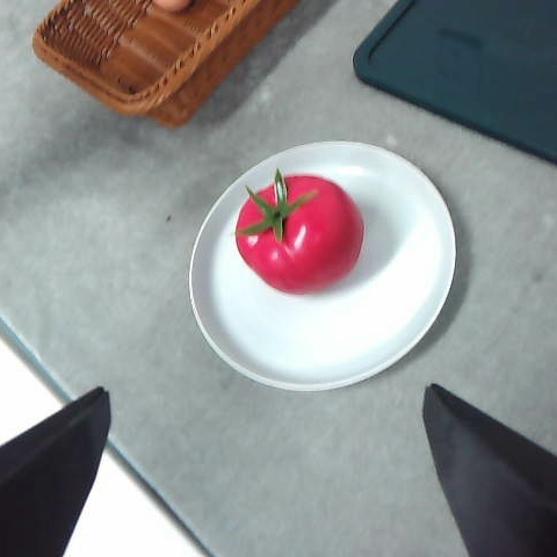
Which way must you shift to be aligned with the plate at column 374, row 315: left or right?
Right, that's it.

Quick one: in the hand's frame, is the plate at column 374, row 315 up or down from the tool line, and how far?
Go 7.6 centimetres down.

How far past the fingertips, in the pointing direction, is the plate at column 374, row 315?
Approximately 20.8 centimetres.

